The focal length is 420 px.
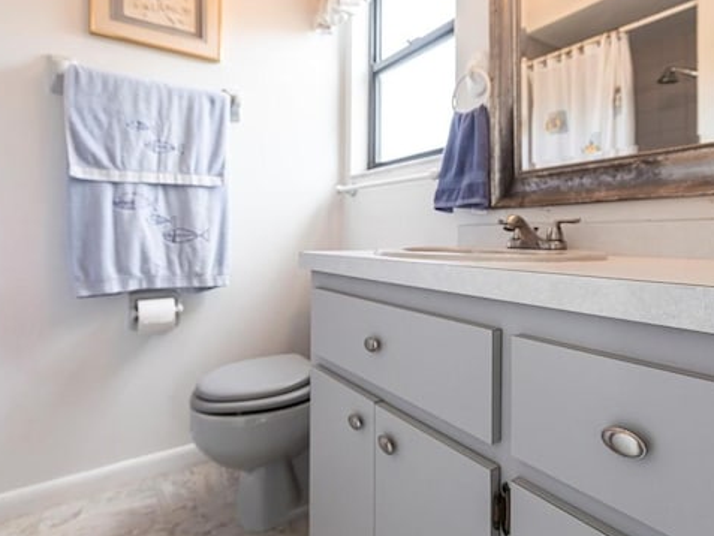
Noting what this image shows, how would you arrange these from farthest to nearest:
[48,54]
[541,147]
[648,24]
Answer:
[48,54] → [541,147] → [648,24]

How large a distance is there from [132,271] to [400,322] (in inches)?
43.1

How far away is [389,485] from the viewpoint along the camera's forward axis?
79 centimetres

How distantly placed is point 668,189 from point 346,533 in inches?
38.6

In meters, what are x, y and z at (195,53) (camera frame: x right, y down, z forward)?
(-0.60, -0.80, 1.58)

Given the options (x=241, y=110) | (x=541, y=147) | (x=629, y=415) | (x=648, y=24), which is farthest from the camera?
(x=241, y=110)

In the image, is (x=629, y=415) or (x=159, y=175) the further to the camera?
(x=159, y=175)

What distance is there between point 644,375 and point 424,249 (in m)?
0.69

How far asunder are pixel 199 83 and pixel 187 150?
0.30 metres

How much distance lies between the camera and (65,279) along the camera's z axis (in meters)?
1.46

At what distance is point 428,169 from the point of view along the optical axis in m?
1.47

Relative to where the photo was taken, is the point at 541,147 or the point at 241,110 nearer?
the point at 541,147

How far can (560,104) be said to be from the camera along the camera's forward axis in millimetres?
1030

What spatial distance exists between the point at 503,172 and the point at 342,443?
0.80 m

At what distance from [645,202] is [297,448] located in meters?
1.14

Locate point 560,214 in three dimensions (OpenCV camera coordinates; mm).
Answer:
(513, -135, 1021)

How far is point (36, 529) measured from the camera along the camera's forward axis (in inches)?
54.5

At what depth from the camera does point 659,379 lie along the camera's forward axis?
41cm

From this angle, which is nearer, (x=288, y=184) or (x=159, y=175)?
(x=159, y=175)

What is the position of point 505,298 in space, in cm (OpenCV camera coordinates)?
(20, 4, 55)

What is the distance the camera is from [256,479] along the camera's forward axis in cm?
134

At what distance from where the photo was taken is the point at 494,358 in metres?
0.57

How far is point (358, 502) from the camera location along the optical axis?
0.88 m
